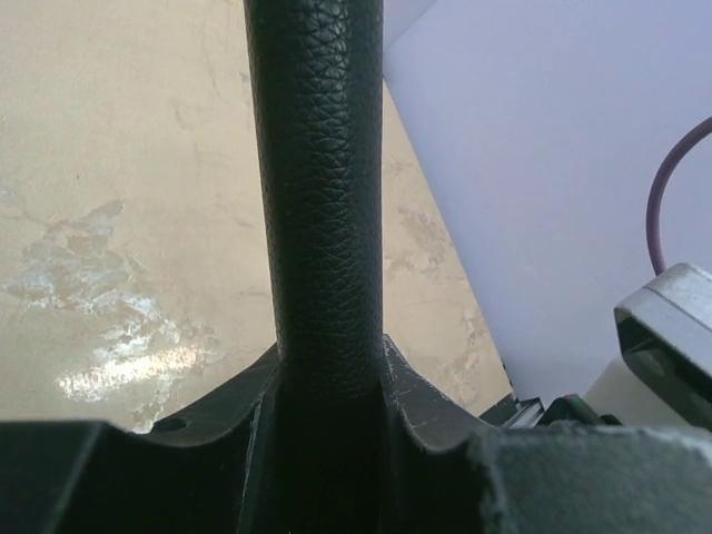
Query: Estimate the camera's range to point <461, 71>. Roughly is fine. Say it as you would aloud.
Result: Seventy-eight centimetres
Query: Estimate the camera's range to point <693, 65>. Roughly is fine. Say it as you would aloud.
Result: Fifty-six centimetres
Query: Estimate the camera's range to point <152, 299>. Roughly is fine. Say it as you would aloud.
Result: Thirty-seven centimetres
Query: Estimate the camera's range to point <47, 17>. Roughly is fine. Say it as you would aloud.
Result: Forty centimetres
